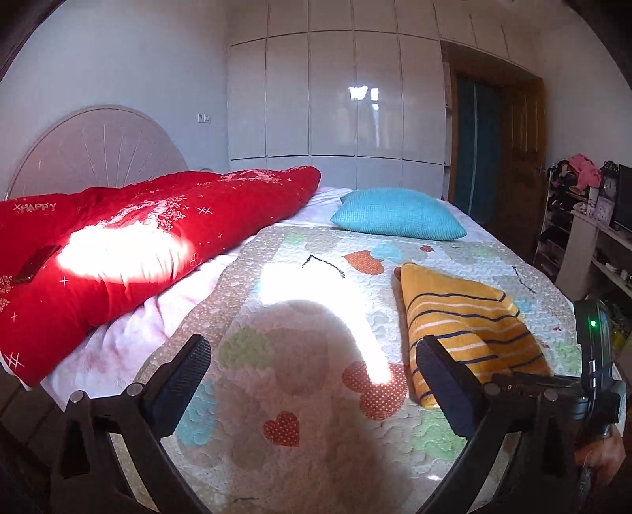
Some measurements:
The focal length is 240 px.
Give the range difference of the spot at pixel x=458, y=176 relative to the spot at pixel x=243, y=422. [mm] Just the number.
2412
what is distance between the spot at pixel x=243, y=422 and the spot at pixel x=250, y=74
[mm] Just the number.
2633
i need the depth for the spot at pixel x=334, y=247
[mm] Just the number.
653
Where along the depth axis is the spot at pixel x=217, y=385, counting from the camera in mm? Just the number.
267
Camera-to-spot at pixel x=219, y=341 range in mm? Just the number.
344
